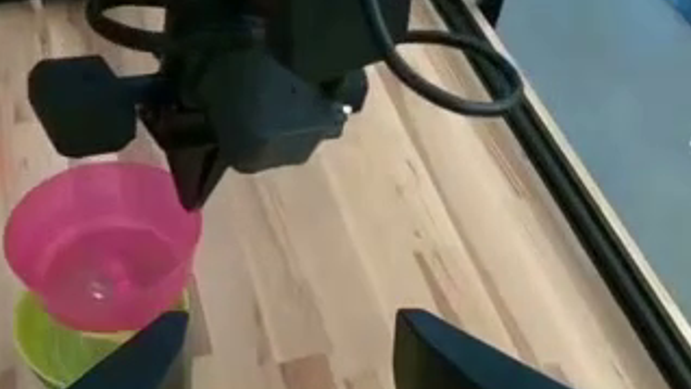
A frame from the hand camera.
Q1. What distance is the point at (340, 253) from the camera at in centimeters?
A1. 59.6

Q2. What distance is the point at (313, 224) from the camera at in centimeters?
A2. 60.9

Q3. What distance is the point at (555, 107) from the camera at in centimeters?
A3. 209.4

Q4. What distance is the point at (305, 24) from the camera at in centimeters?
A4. 32.3

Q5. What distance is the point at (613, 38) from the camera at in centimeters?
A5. 231.5

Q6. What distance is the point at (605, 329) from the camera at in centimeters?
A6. 58.8

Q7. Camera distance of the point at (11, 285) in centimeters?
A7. 53.3

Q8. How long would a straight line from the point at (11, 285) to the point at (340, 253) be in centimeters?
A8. 27.0

